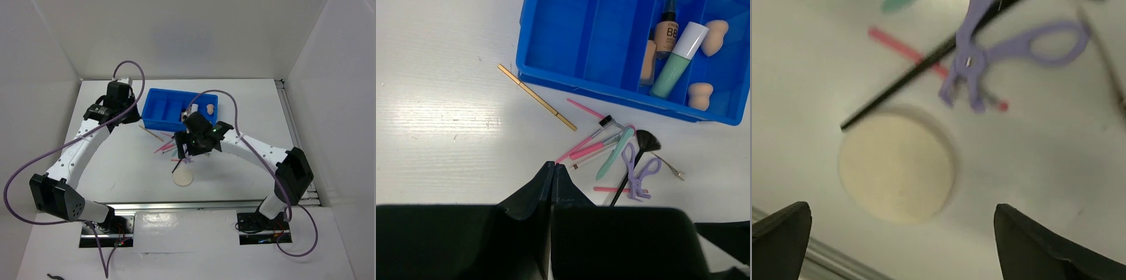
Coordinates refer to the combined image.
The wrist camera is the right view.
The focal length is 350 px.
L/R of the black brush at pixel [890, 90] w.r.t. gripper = left
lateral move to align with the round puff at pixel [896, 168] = 8 mm to the left
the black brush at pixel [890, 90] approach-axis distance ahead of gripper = 111 mm
